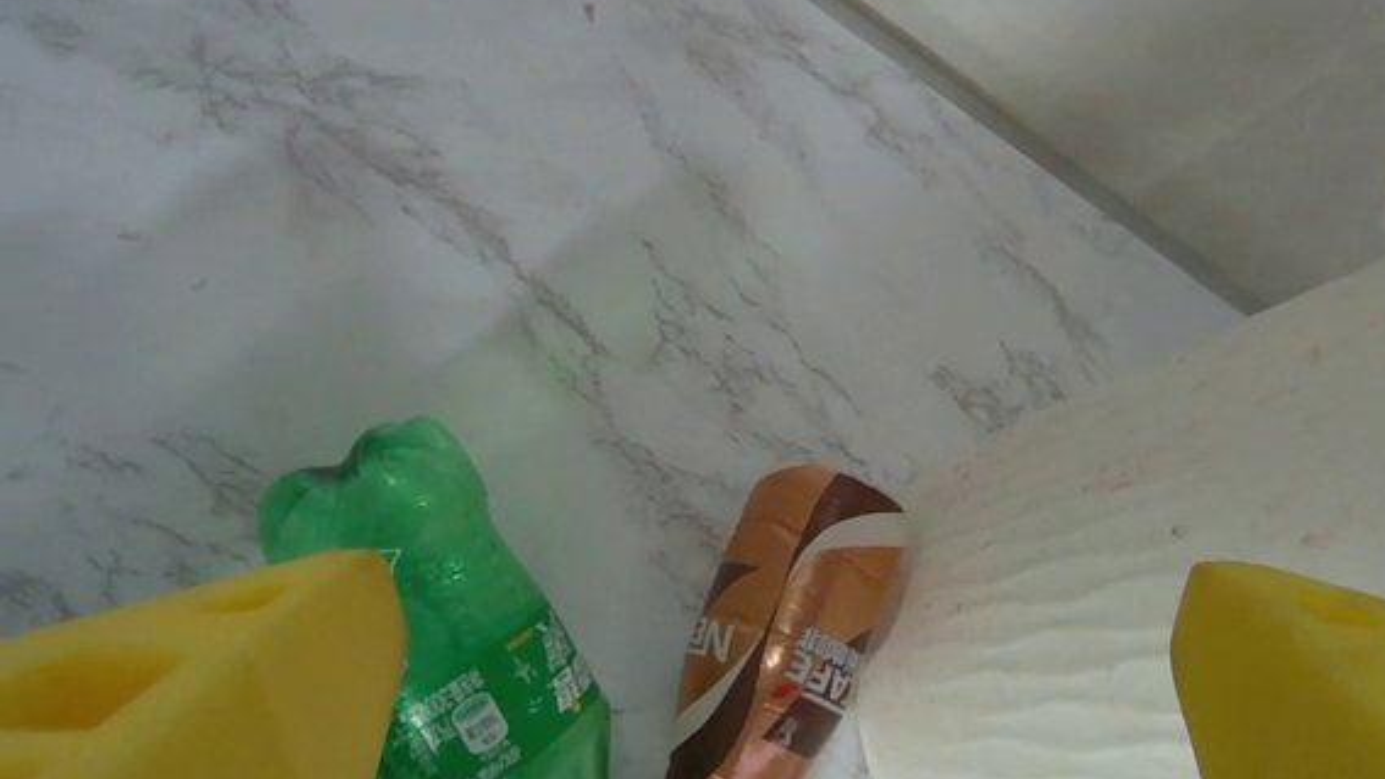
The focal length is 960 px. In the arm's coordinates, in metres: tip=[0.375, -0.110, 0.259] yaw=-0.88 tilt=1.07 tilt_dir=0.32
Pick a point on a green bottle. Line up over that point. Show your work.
Green bottle: pixel (467, 706)
Going straight down, the gripper lands at: (334, 696)
Offset right in the image ≈ 0.023 m
Offset up in the image ≈ -0.003 m
Image right, in the arm's axes = (cos(yaw), sin(yaw)) = (cos(-0.88), sin(-0.88)) = (0.637, -0.771)
Image up, in the arm's axes = (-sin(yaw), cos(yaw)) = (0.771, 0.637)
Move = offset right * image right + offset up * image up = 0.023 * (0.637, -0.771) + (-0.003) * (0.771, 0.637) = (0.012, -0.020) m
Goal = tip + move = (0.375, -0.110) + (0.012, -0.020) = (0.387, -0.130) m
Length of the move = sqrt(0.012^2 + (-0.020)^2) = 0.023 m
Lined up already (within 0.02 m)? 0.023 >= 0.02, so no
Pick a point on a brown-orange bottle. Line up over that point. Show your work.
Brown-orange bottle: pixel (787, 665)
Going straight down, the gripper lands at: (334, 696)
Offset right in the image ≈ 0.124 m
Offset up in the image ≈ 0.013 m
Image right, in the arm's axes = (cos(yaw), sin(yaw)) = (cos(-0.88), sin(-0.88)) = (0.637, -0.771)
Image up, in the arm's axes = (-sin(yaw), cos(yaw)) = (0.771, 0.637)
Move = offset right * image right + offset up * image up = 0.124 * (0.637, -0.771) + 0.013 * (0.771, 0.637) = (0.089, -0.087) m
Goal = tip + move = (0.375, -0.110) + (0.089, -0.087) = (0.464, -0.197) m
Length of the move = sqrt(0.089^2 + (-0.087)^2) = 0.124 m
Lined up already (within 0.02 m)? 0.124 >= 0.02, so no
